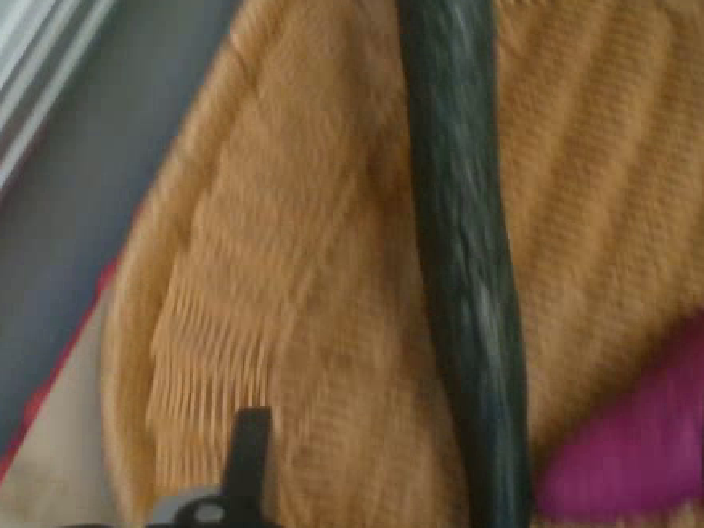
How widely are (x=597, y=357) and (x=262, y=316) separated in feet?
0.42

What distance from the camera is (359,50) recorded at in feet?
1.35

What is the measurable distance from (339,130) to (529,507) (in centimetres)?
16.7

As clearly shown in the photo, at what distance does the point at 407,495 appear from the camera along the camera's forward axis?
0.37m

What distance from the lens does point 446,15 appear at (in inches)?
13.58

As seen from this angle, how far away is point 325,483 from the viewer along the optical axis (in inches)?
14.51

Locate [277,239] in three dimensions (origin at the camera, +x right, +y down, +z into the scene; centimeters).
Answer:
(-3.0, -1.0, 38.8)

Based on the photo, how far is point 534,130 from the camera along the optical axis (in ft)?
1.34

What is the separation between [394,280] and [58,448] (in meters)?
0.15

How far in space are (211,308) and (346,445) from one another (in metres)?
0.07

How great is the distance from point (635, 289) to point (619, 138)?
0.214ft

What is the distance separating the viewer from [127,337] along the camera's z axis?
1.168 feet

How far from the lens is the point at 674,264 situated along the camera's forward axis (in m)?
0.39

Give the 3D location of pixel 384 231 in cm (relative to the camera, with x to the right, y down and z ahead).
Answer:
(1.4, -1.3, 39.9)

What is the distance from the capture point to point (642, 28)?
422 millimetres

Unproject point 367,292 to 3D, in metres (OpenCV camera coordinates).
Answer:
(0.006, 0.012, 0.391)

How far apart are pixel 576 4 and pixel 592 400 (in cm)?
17.4

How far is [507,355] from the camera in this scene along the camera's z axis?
34.3 centimetres
